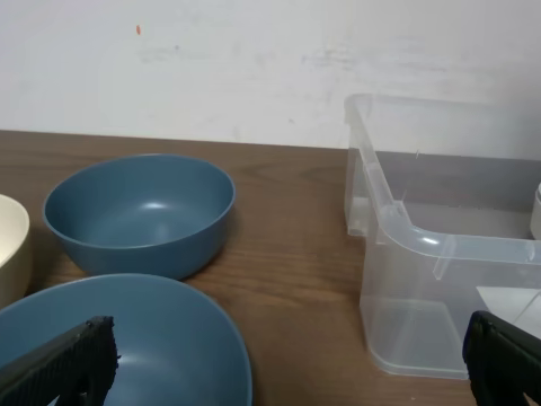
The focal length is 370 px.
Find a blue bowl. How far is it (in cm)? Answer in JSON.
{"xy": [136, 212], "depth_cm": 40.1}
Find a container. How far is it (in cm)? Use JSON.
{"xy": [452, 161], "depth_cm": 44.1}
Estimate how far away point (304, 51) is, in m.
0.527
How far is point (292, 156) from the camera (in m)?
0.574
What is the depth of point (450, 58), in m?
0.530
